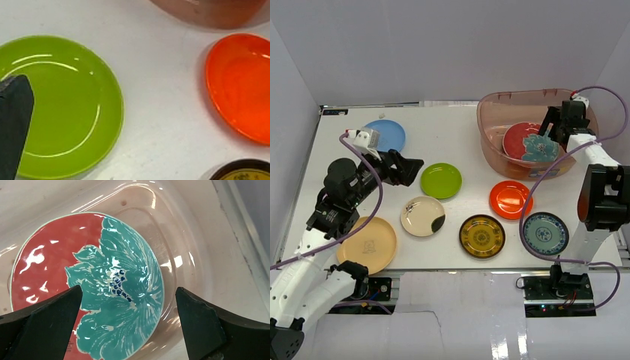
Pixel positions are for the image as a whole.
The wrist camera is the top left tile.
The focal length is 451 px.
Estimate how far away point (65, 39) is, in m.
0.483
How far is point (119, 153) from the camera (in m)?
0.457
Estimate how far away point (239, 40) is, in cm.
59.0
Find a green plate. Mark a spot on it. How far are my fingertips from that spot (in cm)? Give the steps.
Where the fingertips would meet: pixel (151, 88), depth: about 14.9 cm
Green plate: pixel (56, 103), depth: about 45.2 cm
Forward = object depth - fingertip depth = 45.2 - 14.9 = 30.3 cm
Right of the fingertips: about -10.6 cm
Down from the fingertips: about 5.0 cm
Total distance = sqrt(forward^2 + right^2 + down^2) = sqrt(30.3^2 + (-10.6)^2 + 5.0^2) = 32.5 cm
